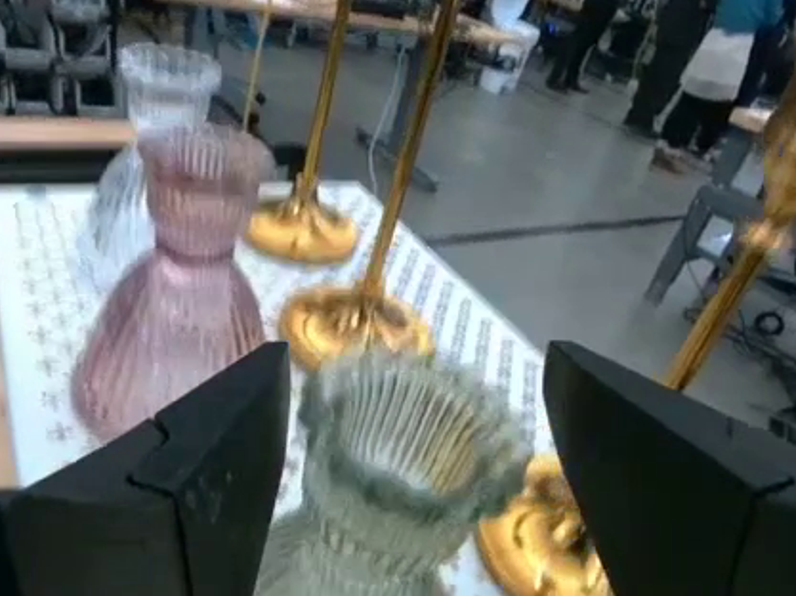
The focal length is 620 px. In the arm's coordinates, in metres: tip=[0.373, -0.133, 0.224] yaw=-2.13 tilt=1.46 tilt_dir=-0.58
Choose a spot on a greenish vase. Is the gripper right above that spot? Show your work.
Greenish vase: at (398, 457)
Spot straight below the gripper: (405, 390)
Gap right in the image ≈ 0.001 m
Gap up in the image ≈ -0.007 m
Image right, in the arm's axes = (cos(yaw), sin(yaw)) = (cos(-2.13), sin(-2.13)) = (-0.531, -0.848)
Image up, in the arm's axes = (-sin(yaw), cos(yaw)) = (0.848, -0.531)
Move = gap right × image right + gap up × image up = 0.001 × (-0.531, -0.848) + (-0.007) × (0.848, -0.531) = (-0.006, 0.003) m
Goal = tip + move = (0.373, -0.133) + (-0.006, 0.003) = (0.367, -0.130) m
Length of the move = √((-0.006)² + 0.003²) = 0.007 m
Lined up (within 0.02 m)? 0.007 < 0.02, so yes
